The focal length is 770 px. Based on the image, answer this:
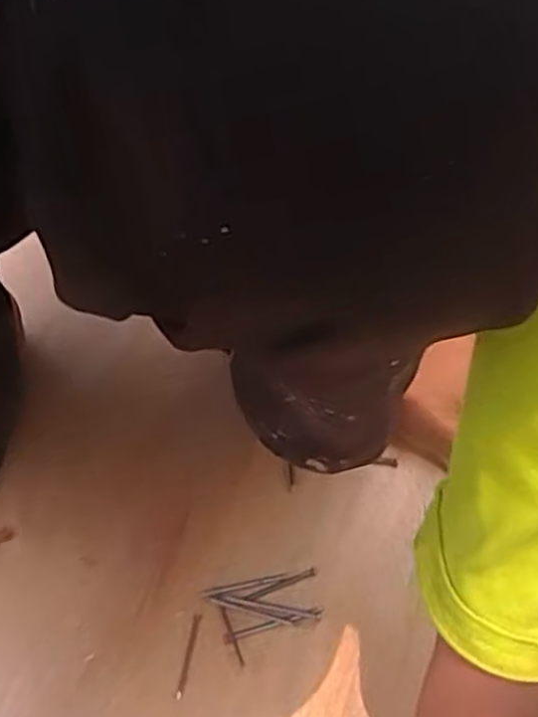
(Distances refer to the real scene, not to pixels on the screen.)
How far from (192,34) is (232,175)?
0.143 feet

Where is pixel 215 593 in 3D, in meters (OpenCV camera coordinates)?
(-0.029, 0.126, 0.414)

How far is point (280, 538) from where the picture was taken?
0.435 metres

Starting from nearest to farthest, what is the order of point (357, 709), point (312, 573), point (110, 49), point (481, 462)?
point (110, 49) → point (481, 462) → point (357, 709) → point (312, 573)

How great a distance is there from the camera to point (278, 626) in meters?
0.400

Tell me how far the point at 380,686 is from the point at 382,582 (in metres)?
0.055

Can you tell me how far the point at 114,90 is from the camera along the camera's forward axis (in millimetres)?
245

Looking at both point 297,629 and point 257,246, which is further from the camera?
point 297,629

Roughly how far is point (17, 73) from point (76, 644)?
0.957 feet

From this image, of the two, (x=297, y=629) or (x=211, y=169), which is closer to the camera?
(x=211, y=169)

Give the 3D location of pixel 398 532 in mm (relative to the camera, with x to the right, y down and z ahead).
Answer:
(74, 99, 436)

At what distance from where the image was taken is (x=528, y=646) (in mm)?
270

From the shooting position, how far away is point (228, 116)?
23.8 centimetres

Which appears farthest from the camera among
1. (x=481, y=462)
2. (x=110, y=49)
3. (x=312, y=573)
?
(x=312, y=573)

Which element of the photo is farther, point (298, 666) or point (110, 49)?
point (298, 666)

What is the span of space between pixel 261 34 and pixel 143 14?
0.039 m

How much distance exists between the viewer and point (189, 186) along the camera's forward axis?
0.817 ft

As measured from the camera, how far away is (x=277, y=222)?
9.42 inches

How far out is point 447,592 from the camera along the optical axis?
0.287 meters

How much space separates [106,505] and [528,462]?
0.276 meters

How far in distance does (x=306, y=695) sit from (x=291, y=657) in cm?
1.9

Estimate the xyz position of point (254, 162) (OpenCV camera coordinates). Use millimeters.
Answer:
(-5, -61, 238)

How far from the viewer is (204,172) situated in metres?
0.246
